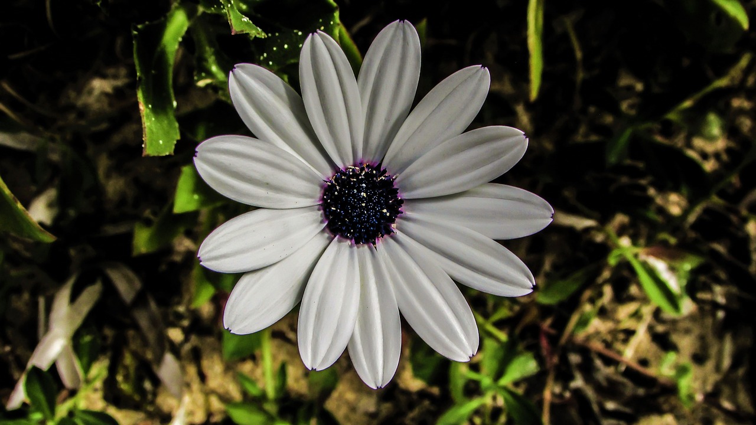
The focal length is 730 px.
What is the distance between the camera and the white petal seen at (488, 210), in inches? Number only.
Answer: 4.6
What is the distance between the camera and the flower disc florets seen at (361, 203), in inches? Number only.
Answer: 4.9
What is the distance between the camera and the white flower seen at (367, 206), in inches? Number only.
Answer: 5.0
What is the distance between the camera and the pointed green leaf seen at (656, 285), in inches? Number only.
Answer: 6.2
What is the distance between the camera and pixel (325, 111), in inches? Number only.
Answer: 4.4
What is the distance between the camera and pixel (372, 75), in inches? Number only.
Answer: 4.4
